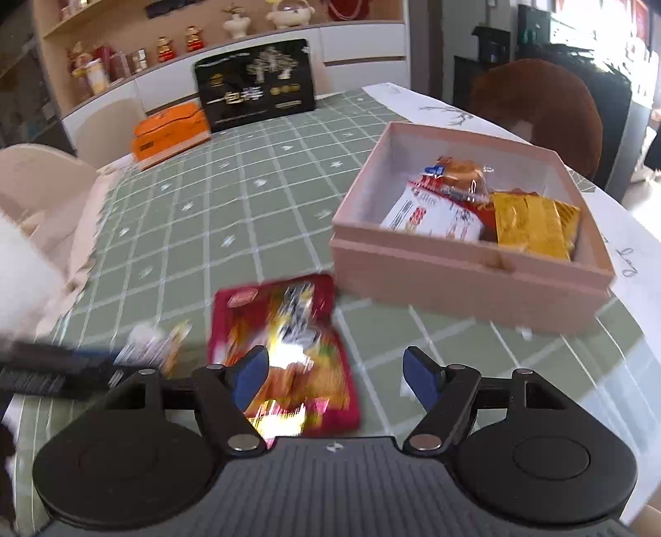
lens-to-spot at pixel (x=233, y=153) distance: 452 millimetres
closer to viewer the spot at pixel (x=400, y=102) vs the spot at pixel (x=128, y=369): the spot at pixel (x=128, y=369)
depth reading for the spot at pixel (x=270, y=125): 524 millimetres
depth to the spot at pixel (x=443, y=27): 2139 millimetres
depth to the spot at pixel (x=575, y=288): 150 millimetres
lens-to-spot at pixel (x=238, y=62) distance: 477 millimetres
the spot at pixel (x=233, y=153) to the spot at pixel (x=270, y=125) straight line: 120 millimetres
